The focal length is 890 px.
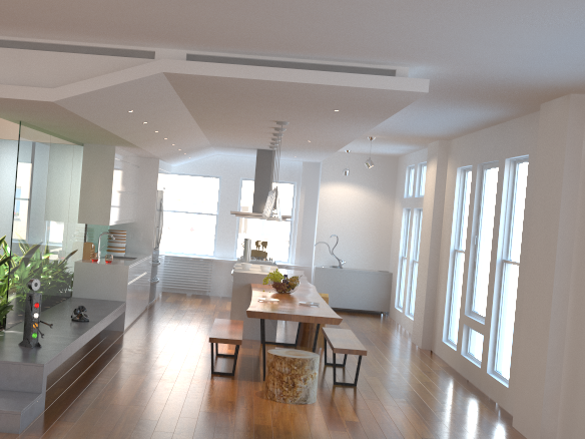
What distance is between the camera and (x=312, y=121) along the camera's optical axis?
28.3 ft

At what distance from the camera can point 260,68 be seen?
6.03 m

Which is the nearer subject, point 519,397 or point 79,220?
point 519,397

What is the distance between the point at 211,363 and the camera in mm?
8632

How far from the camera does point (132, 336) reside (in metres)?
10.5

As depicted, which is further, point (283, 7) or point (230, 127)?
point (230, 127)

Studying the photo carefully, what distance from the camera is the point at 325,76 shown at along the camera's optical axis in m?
6.05

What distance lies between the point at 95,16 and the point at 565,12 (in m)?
2.60

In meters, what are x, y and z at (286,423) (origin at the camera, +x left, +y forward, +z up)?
(0.05, 6.93, -1.59)

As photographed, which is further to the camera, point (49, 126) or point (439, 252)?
point (439, 252)

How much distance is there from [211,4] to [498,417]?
4.85 m

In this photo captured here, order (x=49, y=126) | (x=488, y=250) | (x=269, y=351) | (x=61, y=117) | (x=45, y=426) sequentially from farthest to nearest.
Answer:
(x=488, y=250) → (x=49, y=126) → (x=269, y=351) → (x=61, y=117) → (x=45, y=426)

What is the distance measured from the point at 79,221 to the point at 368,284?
5.91m

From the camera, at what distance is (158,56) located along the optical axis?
6.12 m

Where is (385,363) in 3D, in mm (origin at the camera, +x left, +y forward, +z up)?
(-1052, 10238, -1642)

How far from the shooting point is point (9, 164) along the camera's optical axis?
11378mm

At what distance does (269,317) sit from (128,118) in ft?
7.28

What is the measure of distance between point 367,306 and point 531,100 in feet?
26.6

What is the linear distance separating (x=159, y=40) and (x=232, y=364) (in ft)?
14.4

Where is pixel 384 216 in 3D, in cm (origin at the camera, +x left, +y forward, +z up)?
(-157, 1552, 4)

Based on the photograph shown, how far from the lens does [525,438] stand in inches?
284

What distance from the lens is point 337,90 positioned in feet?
20.7

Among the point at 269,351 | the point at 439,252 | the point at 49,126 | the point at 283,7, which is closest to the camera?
the point at 283,7
